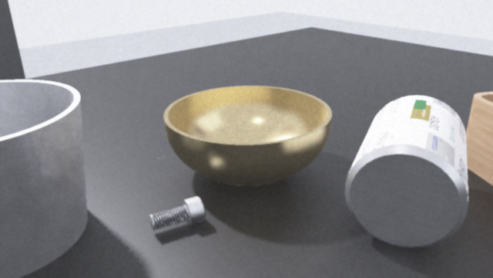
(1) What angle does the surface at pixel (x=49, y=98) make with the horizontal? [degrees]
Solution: 84°
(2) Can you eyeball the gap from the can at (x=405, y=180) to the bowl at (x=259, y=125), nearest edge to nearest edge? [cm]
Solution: 2.9 cm
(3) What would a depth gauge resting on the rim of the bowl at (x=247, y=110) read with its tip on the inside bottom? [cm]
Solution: 5.4 cm
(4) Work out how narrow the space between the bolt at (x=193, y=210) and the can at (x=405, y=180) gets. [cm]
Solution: 9.9 cm
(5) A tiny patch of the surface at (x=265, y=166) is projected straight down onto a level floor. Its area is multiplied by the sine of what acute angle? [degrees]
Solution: 16°
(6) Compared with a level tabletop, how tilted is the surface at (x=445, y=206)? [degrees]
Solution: 90°
